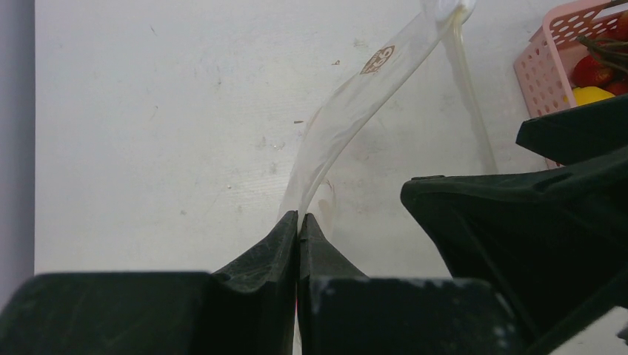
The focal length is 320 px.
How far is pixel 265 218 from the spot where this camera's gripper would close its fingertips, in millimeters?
269

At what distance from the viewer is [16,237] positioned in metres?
0.451

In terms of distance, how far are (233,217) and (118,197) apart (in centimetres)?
17.0

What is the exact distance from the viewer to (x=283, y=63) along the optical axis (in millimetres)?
430

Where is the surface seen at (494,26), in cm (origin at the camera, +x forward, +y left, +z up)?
(39.8, -22.9, 19.5)

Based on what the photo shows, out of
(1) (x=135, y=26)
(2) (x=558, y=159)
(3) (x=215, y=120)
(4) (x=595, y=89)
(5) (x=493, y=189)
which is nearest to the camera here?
(5) (x=493, y=189)

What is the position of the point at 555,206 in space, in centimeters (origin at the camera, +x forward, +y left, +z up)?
(8.5, -6.6, -0.7)

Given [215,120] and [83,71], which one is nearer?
[215,120]

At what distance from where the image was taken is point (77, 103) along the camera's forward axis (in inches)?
18.30

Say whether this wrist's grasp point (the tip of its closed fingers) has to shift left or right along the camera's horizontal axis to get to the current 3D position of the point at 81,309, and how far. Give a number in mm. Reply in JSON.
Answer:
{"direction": "left", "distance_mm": 17}

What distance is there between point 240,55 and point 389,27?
0.667ft

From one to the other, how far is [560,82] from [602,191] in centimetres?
30.8

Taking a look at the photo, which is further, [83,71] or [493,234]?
[83,71]

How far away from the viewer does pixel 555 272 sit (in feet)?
0.307

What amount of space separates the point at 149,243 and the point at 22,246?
198 mm

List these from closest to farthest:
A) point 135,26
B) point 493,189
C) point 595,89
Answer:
point 493,189 < point 595,89 < point 135,26

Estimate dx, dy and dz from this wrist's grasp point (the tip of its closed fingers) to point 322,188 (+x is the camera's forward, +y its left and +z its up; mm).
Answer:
(254, -18, 8)

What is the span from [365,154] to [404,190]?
26.1 cm

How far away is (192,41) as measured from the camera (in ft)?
1.479

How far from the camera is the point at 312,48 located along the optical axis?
0.426m

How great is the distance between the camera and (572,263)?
0.088 m

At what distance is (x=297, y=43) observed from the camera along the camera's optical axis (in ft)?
1.410

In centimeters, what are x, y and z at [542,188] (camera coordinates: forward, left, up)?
(8.6, -6.2, -0.2)

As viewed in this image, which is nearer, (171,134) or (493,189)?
(493,189)

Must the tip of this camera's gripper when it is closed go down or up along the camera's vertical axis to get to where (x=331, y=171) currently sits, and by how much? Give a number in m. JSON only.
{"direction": "up", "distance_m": 0.030}

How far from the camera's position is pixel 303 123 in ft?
1.371

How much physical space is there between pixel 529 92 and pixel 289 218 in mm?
371
